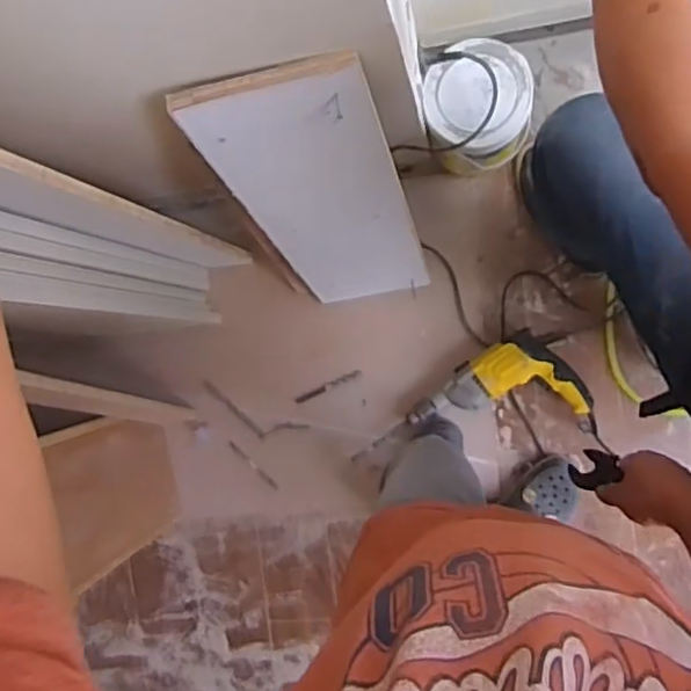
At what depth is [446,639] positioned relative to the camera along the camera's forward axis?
356 millimetres

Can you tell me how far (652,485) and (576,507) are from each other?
0.69m

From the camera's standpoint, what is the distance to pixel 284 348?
1.40m

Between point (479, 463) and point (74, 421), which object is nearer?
point (74, 421)

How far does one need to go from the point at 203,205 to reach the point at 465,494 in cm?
88.3

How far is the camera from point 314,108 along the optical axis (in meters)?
0.78

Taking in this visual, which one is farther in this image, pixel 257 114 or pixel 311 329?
pixel 311 329

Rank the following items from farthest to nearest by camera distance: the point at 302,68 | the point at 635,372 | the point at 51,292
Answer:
the point at 635,372 > the point at 51,292 > the point at 302,68

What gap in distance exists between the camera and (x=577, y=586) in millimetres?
402

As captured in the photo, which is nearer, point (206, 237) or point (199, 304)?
point (206, 237)

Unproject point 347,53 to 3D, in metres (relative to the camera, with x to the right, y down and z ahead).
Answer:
(0.002, -0.304, 0.731)

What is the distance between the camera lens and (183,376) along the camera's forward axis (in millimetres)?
1459

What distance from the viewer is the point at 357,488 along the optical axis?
1422mm

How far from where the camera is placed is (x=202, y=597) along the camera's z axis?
60.43 inches

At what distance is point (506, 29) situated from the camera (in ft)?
3.70

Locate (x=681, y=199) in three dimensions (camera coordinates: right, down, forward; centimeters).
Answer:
(25.2, -10.9, 52.6)

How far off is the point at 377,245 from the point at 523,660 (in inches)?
33.95

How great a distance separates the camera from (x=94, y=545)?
3.965 ft

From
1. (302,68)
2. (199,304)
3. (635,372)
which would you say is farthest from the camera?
(199,304)

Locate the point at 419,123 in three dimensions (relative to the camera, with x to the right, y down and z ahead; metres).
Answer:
(0.115, -0.346, 1.094)

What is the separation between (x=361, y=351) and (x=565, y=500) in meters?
0.47

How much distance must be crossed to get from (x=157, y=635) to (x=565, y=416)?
3.365 ft

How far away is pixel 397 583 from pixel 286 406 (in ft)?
3.27
